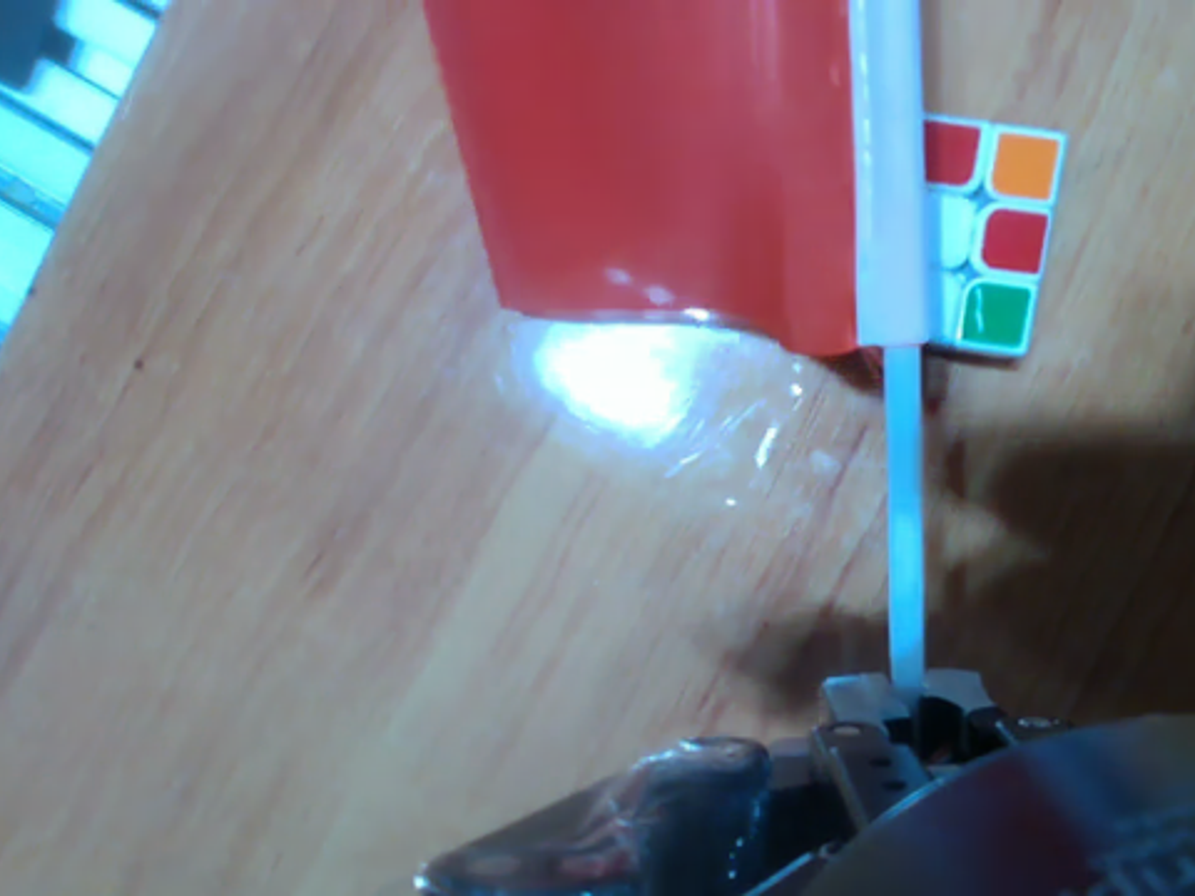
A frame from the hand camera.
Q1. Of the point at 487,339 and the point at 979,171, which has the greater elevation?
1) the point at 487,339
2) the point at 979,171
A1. 2)

